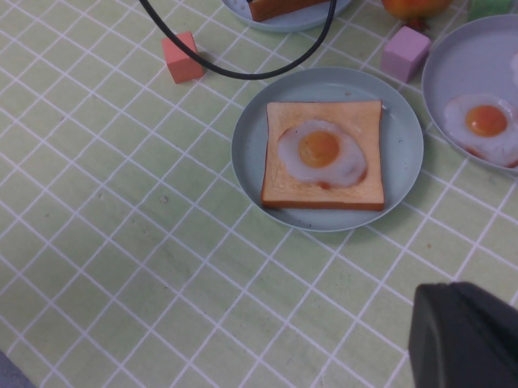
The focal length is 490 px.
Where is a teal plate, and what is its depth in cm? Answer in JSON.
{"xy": [321, 84], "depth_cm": 53.5}
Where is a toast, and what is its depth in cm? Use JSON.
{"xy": [287, 193], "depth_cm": 47.2}
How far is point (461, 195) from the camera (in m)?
0.468
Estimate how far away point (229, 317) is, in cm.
45.2
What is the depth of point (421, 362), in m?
0.092
